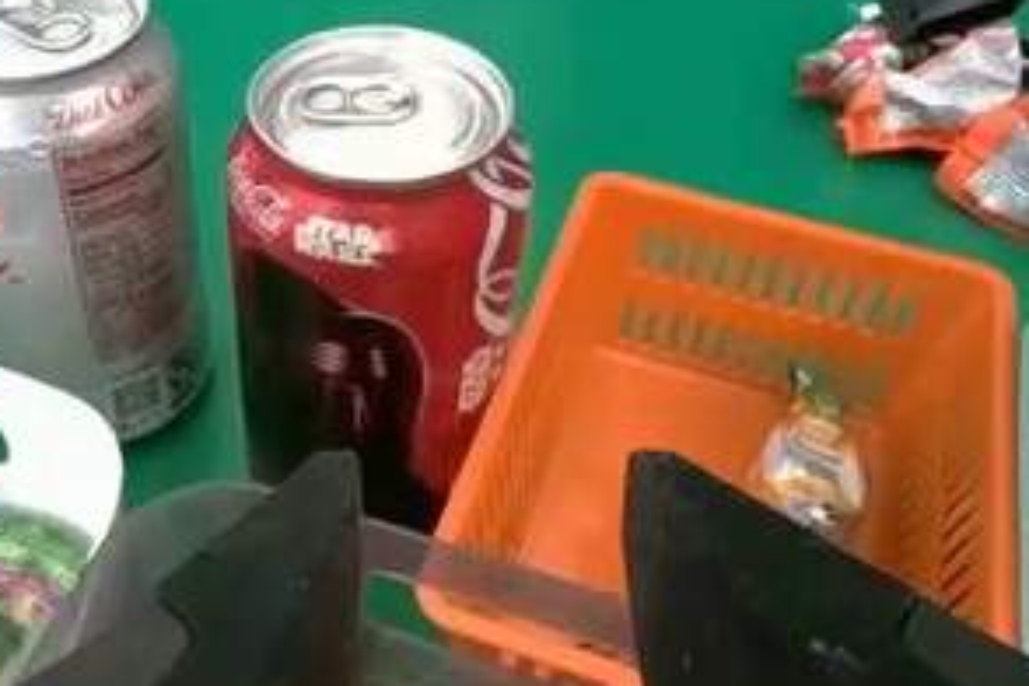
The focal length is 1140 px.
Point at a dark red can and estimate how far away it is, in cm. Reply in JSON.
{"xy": [383, 169], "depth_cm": 21.7}
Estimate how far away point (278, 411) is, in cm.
26.4
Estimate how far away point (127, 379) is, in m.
0.298
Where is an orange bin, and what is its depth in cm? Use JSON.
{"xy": [708, 292], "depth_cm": 32.6}
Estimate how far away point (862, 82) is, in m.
0.425
